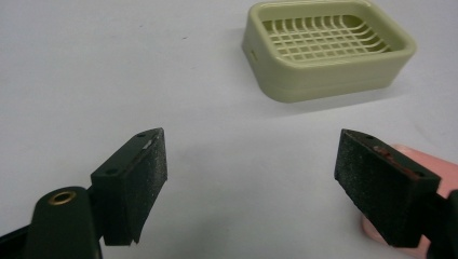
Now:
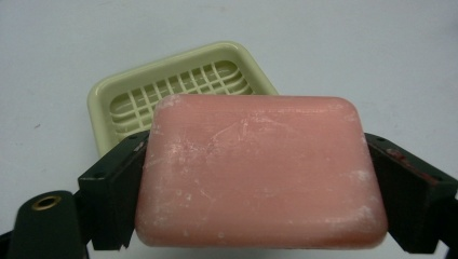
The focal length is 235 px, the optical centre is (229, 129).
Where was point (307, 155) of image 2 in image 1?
out of view
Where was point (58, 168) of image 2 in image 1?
[205, 69]
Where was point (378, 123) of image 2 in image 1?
out of view
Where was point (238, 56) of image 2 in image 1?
[368, 12]
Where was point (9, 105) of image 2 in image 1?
[159, 20]
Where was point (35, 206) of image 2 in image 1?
on the gripper
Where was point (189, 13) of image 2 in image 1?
out of view
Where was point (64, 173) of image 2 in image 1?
[210, 73]
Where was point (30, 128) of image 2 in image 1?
[179, 38]
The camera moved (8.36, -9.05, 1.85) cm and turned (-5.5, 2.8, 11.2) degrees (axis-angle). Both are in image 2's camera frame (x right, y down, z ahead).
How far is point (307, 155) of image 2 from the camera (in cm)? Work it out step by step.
In image 1: out of view, so can't triangulate
Estimated depth ≈ 7.3 cm
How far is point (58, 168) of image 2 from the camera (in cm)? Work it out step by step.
In image 1: (205, 69)
Lens distortion: small
Without the rotation = (205, 69) rotated by (5.5, -2.8, -11.2) degrees = (179, 51)
Shift in x = 179 - 58 = 121 px
Pixels from centre = 179 - 229 = -50 px
Depth = (focal length × move right - pixels from centre × move ahead) / shift = (235 × 8.36 - (-50) × 1.85) / 121 = (1964.6 - (-92.5)) / 121 = 2057.1 / 121 = 17.0 cm
